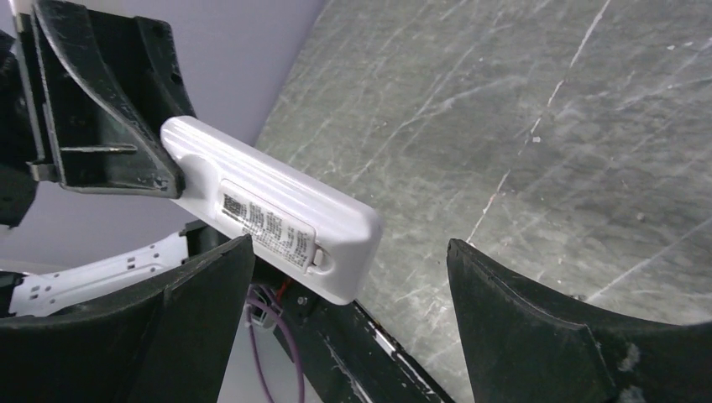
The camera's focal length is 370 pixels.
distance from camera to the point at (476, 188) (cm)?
approximately 38.2 centimeters
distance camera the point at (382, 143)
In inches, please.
approximately 19.4 inches
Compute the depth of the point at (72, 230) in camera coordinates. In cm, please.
approximately 63.1 centimeters
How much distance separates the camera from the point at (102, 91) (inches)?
approximately 7.2 inches
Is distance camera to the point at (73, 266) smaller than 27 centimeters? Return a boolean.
false
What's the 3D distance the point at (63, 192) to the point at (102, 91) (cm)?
approximately 55.1 centimeters
